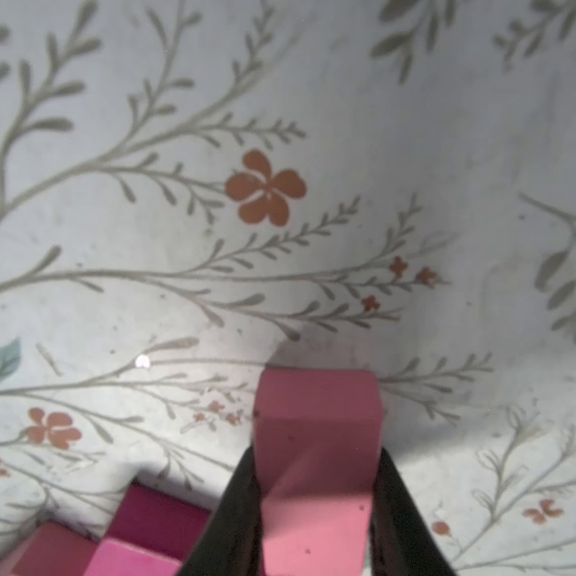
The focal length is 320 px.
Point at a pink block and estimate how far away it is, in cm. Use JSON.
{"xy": [319, 414], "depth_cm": 6.8}
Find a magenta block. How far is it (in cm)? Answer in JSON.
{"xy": [156, 526], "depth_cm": 9.7}
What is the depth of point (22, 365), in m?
0.083
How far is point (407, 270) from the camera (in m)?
0.072
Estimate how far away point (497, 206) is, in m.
0.066
